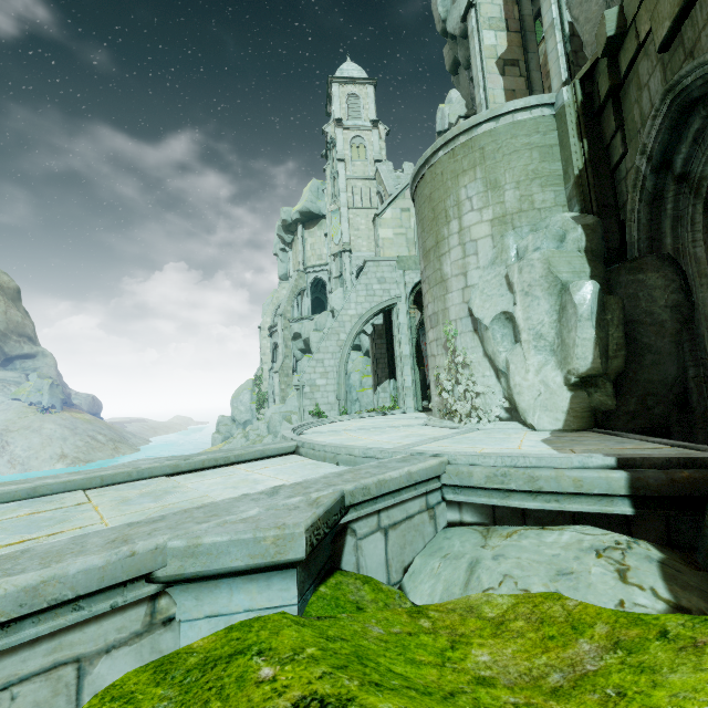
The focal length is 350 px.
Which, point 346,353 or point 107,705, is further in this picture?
point 346,353

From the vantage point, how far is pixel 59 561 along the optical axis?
2.10 metres

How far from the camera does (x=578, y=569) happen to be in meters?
3.07

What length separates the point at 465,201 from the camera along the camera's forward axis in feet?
30.3

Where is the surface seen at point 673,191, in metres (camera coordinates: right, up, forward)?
(5.86, 2.98, 6.50)

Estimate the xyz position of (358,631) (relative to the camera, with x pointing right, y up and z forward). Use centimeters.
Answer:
(3, -154, 196)

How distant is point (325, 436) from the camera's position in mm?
9133

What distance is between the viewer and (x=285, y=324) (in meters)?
40.5

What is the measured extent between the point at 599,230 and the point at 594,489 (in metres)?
6.26

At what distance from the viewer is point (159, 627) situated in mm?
2373

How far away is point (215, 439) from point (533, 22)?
50.7 m

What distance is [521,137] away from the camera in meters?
8.63

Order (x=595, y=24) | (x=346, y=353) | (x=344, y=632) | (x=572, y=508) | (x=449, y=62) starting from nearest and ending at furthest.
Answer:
1. (x=344, y=632)
2. (x=572, y=508)
3. (x=595, y=24)
4. (x=346, y=353)
5. (x=449, y=62)

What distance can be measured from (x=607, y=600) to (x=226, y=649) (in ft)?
9.34

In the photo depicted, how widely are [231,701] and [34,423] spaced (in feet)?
187

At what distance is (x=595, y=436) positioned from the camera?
6.43 meters

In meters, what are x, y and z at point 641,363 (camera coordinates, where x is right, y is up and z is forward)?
(5.56, -0.18, 6.86)

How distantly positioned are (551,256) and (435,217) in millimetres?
3819

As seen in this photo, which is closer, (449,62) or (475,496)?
(475,496)

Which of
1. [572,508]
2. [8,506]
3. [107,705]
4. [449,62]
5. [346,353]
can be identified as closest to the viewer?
[107,705]

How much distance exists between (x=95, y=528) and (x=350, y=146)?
4393 cm

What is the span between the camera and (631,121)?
7043 millimetres

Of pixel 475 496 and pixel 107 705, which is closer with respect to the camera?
pixel 107 705
